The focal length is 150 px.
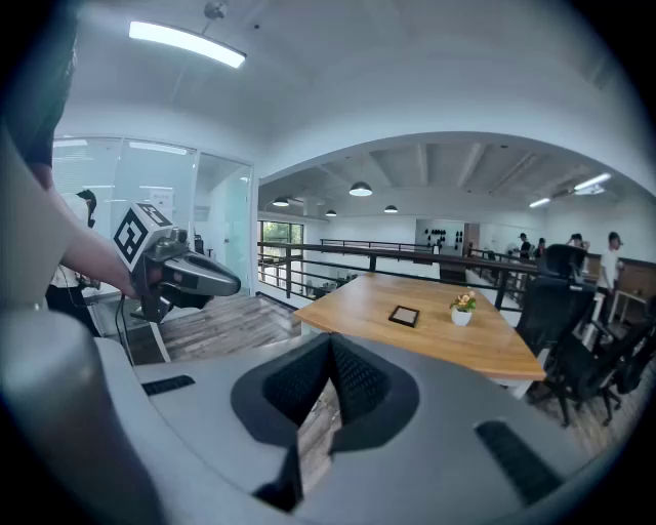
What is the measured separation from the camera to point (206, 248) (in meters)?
3.495

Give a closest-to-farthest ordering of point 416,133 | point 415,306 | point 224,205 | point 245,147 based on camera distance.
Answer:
point 415,306 → point 416,133 → point 245,147 → point 224,205

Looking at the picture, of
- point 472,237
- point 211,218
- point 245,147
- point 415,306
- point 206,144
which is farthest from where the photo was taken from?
point 472,237

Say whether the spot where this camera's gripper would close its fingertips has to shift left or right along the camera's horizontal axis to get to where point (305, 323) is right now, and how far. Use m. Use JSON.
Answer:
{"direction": "left", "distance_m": 0.096}

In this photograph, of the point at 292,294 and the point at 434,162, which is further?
the point at 434,162

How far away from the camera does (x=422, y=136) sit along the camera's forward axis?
3.763 feet

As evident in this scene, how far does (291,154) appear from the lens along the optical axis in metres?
2.043

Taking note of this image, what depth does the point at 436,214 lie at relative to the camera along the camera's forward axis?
507.7cm

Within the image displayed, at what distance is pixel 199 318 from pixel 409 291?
2.481 m

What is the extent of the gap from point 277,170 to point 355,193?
1.762 meters

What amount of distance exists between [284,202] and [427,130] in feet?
14.973

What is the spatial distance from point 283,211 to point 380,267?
4.465 metres

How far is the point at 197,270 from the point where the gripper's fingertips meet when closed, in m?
0.177

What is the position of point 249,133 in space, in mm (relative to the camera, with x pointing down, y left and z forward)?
(-2110, 1354, 2020)

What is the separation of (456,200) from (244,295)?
713.5cm

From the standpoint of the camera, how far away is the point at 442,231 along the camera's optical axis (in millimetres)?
5391

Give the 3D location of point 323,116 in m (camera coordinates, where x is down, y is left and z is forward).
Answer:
(-1.966, 0.088, 1.692)

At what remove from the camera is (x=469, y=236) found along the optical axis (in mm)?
4731

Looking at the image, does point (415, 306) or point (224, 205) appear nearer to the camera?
point (415, 306)

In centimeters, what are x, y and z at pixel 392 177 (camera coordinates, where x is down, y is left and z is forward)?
(-287.6, -221.9, 493.9)

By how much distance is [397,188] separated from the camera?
549.7cm

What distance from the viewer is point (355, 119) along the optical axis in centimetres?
145.4

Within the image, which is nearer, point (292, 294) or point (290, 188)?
point (292, 294)

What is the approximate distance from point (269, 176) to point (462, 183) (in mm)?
6031

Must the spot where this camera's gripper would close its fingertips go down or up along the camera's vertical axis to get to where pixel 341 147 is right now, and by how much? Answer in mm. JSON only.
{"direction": "up", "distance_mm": 1357}

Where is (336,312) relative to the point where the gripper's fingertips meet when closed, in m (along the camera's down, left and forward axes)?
(0.196, -0.039, 0.587)

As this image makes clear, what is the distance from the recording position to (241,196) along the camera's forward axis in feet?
8.121
